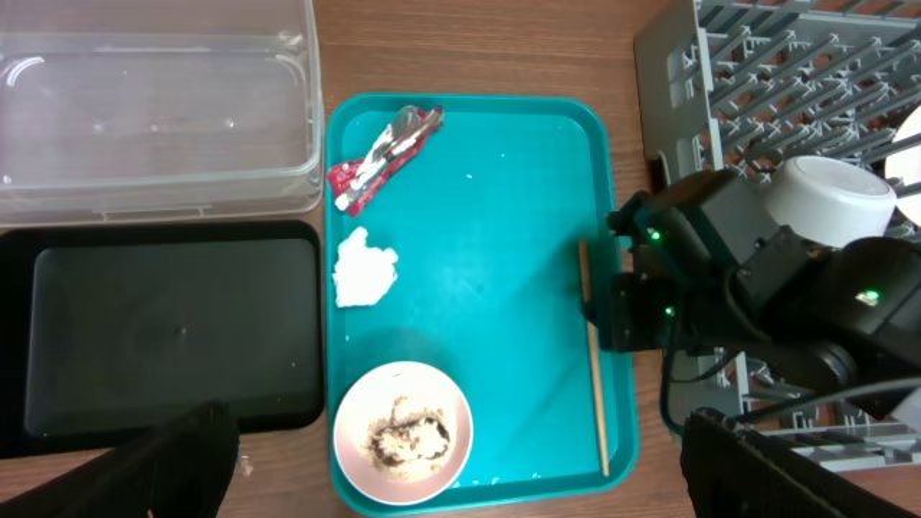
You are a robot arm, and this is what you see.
1. With the black tray located at (161, 315) as the fixed target, is the teal tray located at (484, 213) moved down or up in the image?
down
2. gripper needs to line up with the teal tray located at (484, 213) — move left or right?
right
3. In this photo, with respect to the black tray located at (161, 315), does the teal tray located at (484, 213) appear left or right?
right
4. As seen in the frame, should the pale pink round plate located at (410, 380) be carried up or down to reach the teal tray located at (484, 213)?
up
5. To place the pale pink round plate located at (410, 380) at the black tray located at (161, 315), which direction across the image would it travel, left or right?
left
